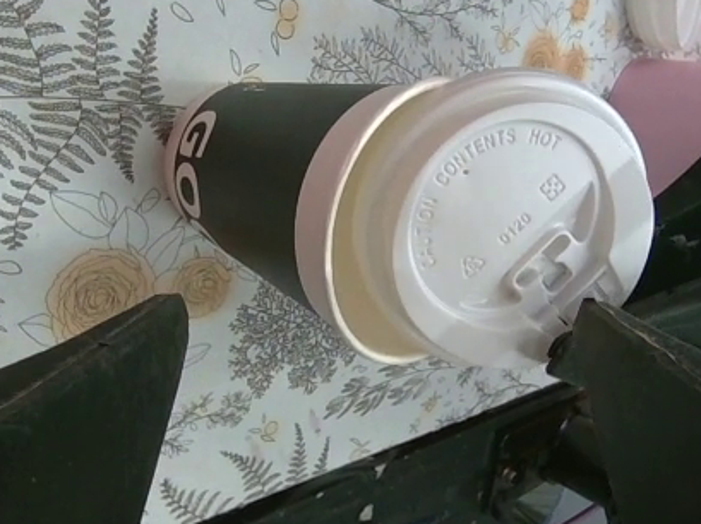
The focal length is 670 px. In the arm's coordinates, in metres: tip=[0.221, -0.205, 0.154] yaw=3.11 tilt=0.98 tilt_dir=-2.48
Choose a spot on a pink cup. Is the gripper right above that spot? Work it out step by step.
Pink cup: pixel (677, 107)
Where the gripper would land: (301, 284)
Error right in the image ≈ 0.381 m
Error up in the image ≈ 0.003 m
Image right, in the arm's axes = (cos(yaw), sin(yaw)) = (cos(3.11), sin(3.11)) = (-1.000, 0.032)
Image up, in the arm's axes = (-sin(yaw), cos(yaw)) = (-0.032, -1.000)
Move = error right * image right + error up * image up = 0.381 * (-1.000, 0.032) + 0.003 * (-0.032, -1.000) = (-0.381, 0.009) m
New position = tip + move = (0.221, -0.205) + (-0.381, 0.009) = (-0.160, -0.196) m
Distance to move = sqrt((-0.381)^2 + 0.009^2) = 0.381 m
Lined up (within 0.02 m)? 0.381 >= 0.02, so no
